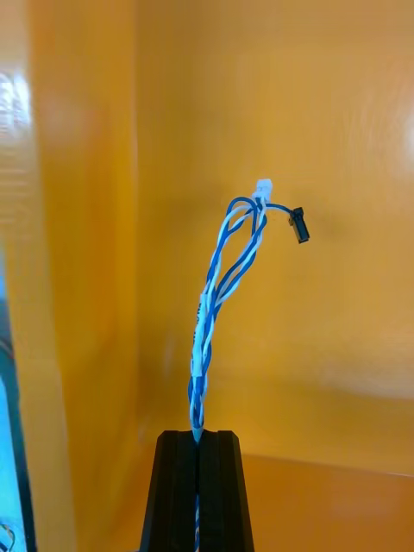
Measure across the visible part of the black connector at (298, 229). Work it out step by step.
Real size ≈ 1.5 cm
Opposite edges: (294, 209), (302, 243)
Apparent size = √((302 - 294)² + (243 - 209)²) = 35 px
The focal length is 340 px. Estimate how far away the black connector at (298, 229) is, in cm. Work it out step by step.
Distance = focal length × real size / apparent size = 340 × 1.5 / 35 = 14.6 cm
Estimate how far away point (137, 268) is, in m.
0.163
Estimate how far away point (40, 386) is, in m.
0.109
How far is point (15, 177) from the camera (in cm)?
8.9
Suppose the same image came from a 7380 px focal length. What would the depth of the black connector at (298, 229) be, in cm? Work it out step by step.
Distance = focal length × real size / apparent size = 7380 × 1.5 / 35 = 316.3 cm
